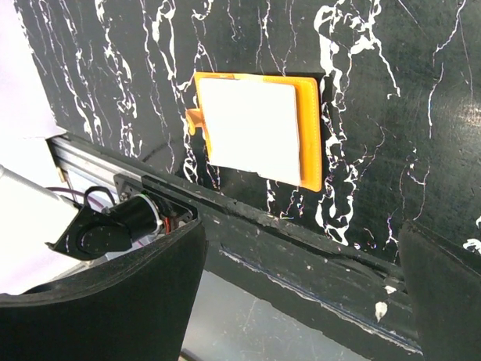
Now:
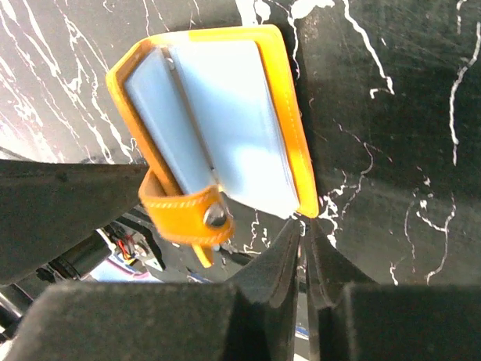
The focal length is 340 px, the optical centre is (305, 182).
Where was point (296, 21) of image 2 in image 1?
[352, 55]
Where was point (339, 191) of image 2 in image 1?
[361, 160]
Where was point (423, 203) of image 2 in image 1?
[411, 166]
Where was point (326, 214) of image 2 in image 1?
[349, 179]
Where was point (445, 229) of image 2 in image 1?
[423, 183]
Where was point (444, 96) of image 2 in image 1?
[426, 98]
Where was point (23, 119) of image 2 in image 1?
[119, 112]
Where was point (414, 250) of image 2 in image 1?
[404, 201]
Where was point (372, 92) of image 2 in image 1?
[388, 95]
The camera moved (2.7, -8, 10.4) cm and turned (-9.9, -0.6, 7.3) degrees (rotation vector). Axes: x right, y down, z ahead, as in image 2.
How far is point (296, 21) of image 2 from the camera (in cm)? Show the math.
In image 1: (352, 55)
Lens distortion: small
With the camera's turn undone = (352, 55) rotated by (9.9, 0.6, -7.3) degrees = (338, -23)
Parallax in y = -23 - 21 = -44 px
Pixels from centre = -23 - 182 = -205 px
Depth = (focal length * move down - pixels from centre * move ahead) / parallax = (340 * (-8) - (-205) * 10.4) / (-44) = (-2720 - (-2132)) / (-44) = -588 / (-44) = 13.4 cm
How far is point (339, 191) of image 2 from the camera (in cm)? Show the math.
In image 1: (361, 160)
Lens distortion: small
With the camera's turn undone = (361, 160) rotated by (9.9, 0.6, -7.3) degrees = (359, 92)
Parallax in y = 92 - 191 = -99 px
Pixels from centre = 92 - 182 = -90 px
Depth = (focal length * move down - pixels from centre * move ahead) / parallax = (340 * (-8) - (-90) * 10.4) / (-99) = (-2720 - (-936)) / (-99) = -1784 / (-99) = 18.0 cm
